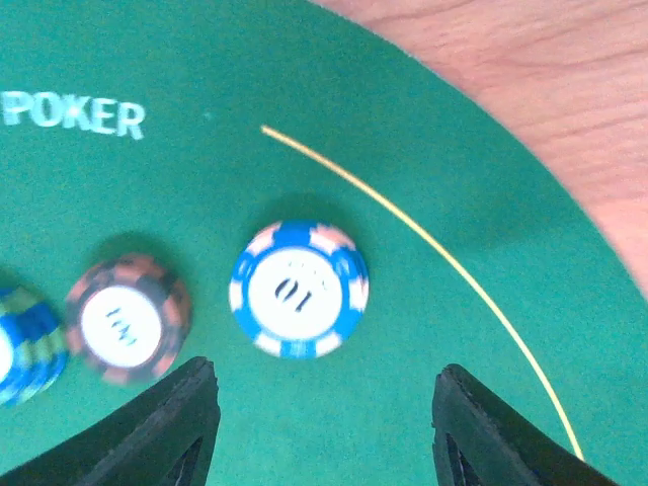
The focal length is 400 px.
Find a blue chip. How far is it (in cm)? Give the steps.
Location: (298, 289)
Opposite edges: (230, 289), (367, 289)
Size in the image = 367 − 230 = 137 px
Actual size ≈ 4.1 cm
Depth = focal length × actual size ÷ size in the image = 400 × 4.1 ÷ 137 = 12.0 cm
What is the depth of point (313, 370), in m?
0.135
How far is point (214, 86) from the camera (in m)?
0.118
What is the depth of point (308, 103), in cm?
11.7
